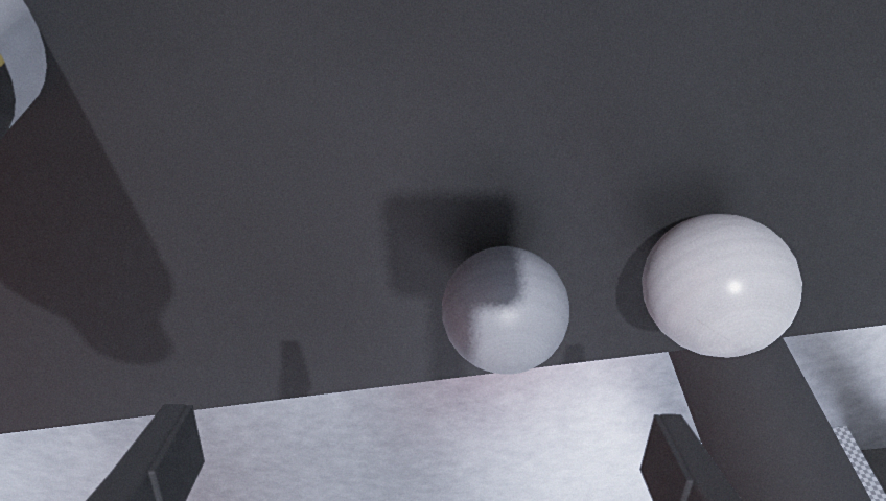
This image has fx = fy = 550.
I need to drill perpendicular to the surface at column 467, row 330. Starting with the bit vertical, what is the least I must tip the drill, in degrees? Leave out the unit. 50
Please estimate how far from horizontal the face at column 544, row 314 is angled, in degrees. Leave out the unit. 52
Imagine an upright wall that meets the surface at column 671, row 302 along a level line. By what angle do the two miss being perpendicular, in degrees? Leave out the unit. 63
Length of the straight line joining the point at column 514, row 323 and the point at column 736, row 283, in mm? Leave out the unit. 59
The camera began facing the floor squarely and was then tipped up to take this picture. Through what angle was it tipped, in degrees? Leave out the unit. 47
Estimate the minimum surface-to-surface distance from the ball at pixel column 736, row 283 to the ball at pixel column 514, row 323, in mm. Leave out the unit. 23
